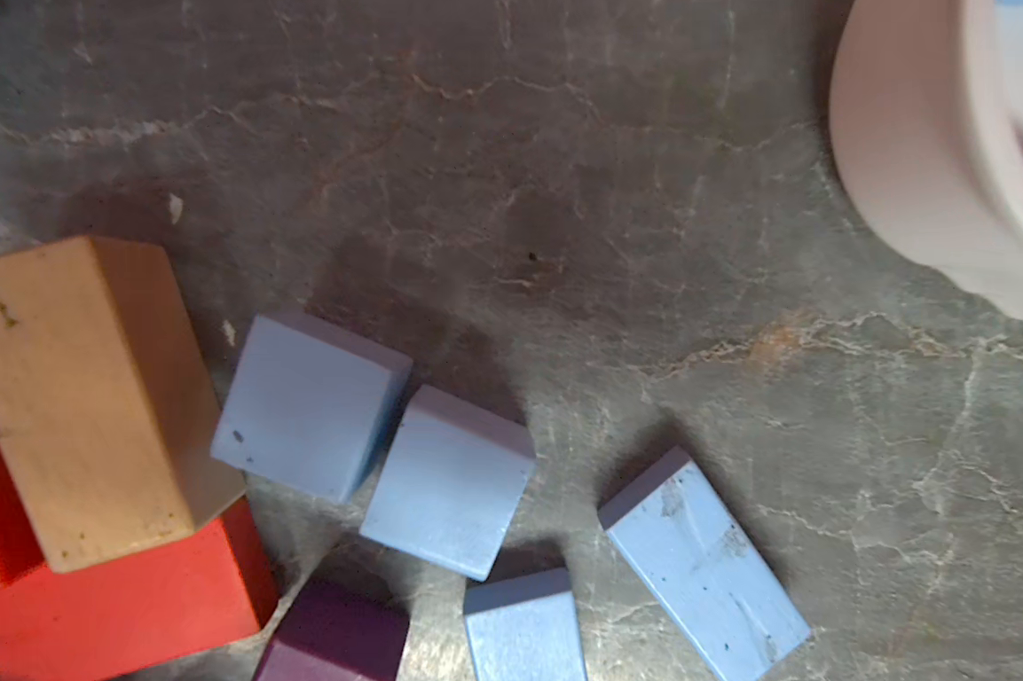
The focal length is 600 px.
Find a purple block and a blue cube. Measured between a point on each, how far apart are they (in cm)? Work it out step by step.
Purple block: at (333, 653), depth ≈ 13.7 cm
Blue cube: at (670, 525), depth ≈ 15.5 cm
Offset across the image ≈ 8.4 cm
Depth offset = 15.5 − 13.7 = 1.8 cm
Total distance = √(offset across the image² + depth offset²) = √(8.4² + 1.8²) = 8.6 cm
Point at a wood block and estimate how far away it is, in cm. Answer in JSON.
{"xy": [66, 317], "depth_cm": 11.6}
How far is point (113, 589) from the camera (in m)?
0.139
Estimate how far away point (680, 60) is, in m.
0.151
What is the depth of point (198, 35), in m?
0.137
